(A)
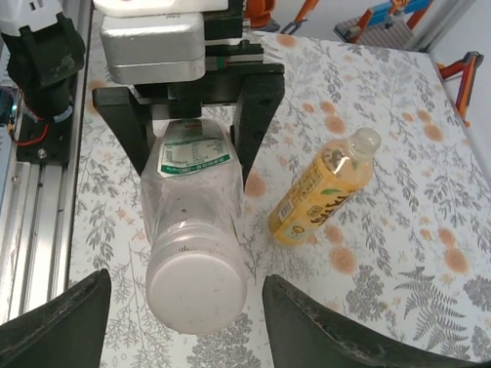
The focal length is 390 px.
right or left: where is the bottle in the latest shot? right
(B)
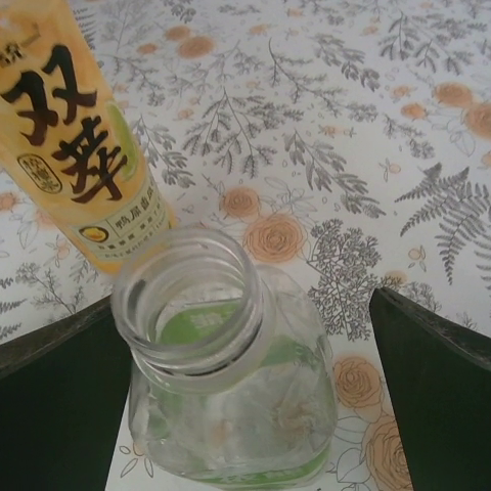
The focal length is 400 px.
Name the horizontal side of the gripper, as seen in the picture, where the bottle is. left
